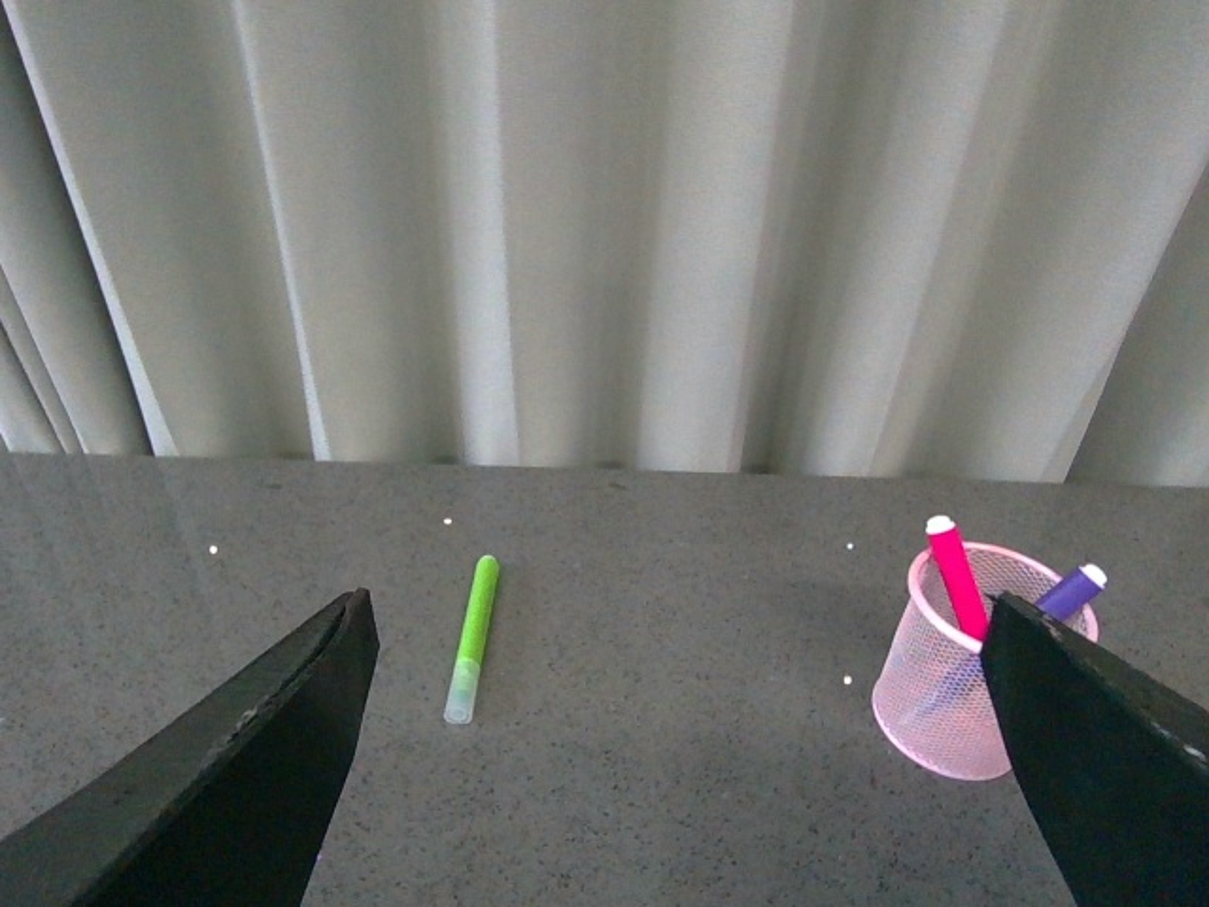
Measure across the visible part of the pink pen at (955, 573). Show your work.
Actual size ≈ 6.2 cm
Edge pixels: (936, 516), (978, 639)
Size in pixels = √((978 − 936)² + (639 − 516)²) = 130 px
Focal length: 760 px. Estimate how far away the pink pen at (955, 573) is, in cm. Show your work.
Depth = focal length × actual size / size in pixels = 760 × 6.2 / 130 = 36.2 cm
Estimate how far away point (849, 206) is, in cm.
55.6
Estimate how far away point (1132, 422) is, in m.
0.656
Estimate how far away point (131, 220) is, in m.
0.526
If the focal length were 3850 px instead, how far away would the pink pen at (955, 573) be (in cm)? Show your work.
Depth = focal length × actual size / size in pixels = 3850 × 6.2 / 130 = 183.6 cm
